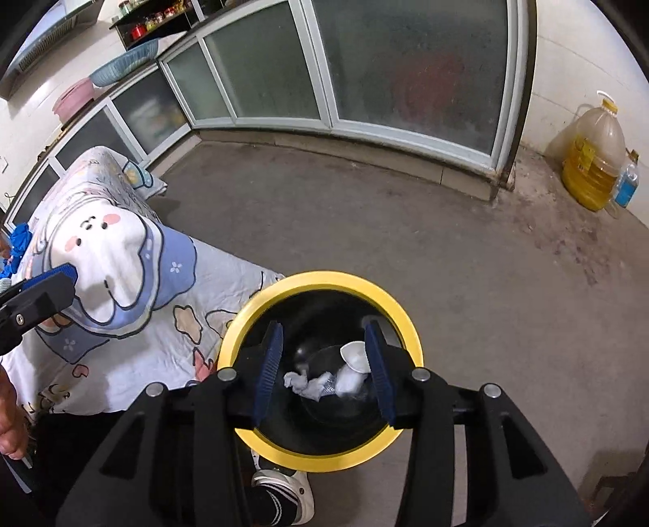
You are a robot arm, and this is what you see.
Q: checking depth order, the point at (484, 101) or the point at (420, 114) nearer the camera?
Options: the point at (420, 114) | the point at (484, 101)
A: the point at (484, 101)
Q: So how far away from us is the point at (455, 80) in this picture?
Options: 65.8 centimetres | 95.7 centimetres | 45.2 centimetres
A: 45.2 centimetres
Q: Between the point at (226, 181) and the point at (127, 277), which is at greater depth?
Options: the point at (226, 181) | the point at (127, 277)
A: the point at (226, 181)
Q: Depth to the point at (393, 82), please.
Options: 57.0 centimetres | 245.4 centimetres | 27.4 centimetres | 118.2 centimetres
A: 57.0 centimetres
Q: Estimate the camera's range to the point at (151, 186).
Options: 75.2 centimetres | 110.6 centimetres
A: 75.2 centimetres
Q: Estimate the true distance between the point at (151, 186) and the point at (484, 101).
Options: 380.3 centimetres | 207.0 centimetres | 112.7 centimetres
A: 112.7 centimetres
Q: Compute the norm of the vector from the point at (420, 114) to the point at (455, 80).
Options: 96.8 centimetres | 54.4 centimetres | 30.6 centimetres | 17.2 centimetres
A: 17.2 centimetres
